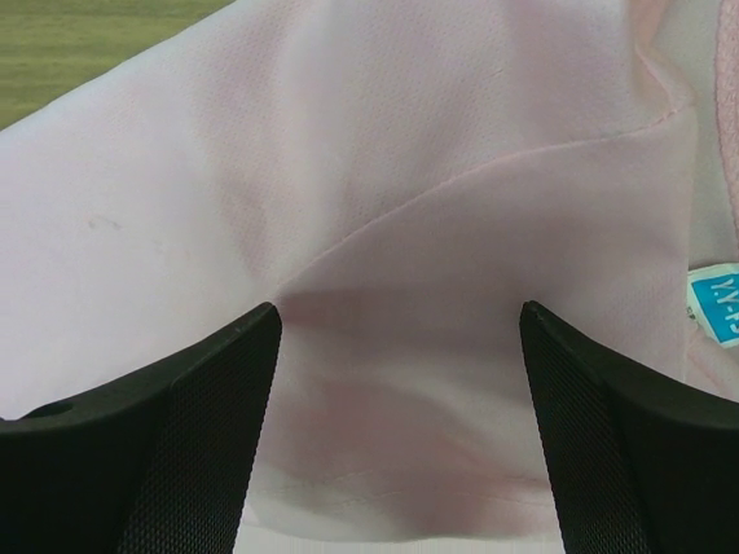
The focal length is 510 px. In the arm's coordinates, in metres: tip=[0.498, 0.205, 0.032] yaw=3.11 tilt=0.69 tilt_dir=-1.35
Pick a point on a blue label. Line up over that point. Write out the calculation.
Blue label: pixel (721, 303)
Going straight down, the gripper lands at: (398, 310)
Gap right in the image ~ 0.089 m
Gap up in the image ~ 0.005 m
Image right, in the arm's axes = (cos(yaw), sin(yaw)) = (cos(3.11), sin(3.11)) = (-1.000, 0.032)
Image up, in the arm's axes = (-sin(yaw), cos(yaw)) = (-0.032, -1.000)
Move = gap right * image right + gap up * image up = 0.089 * (-1.000, 0.032) + 0.005 * (-0.032, -1.000) = (-0.089, -0.002) m
Goal = tip + move = (0.498, 0.205) + (-0.089, -0.002) = (0.409, 0.203) m
Length of the move = sqrt((-0.089)**2 + (-0.002)**2) = 0.089 m
Lined up already (within 0.02 m)? 0.089 >= 0.02, so no
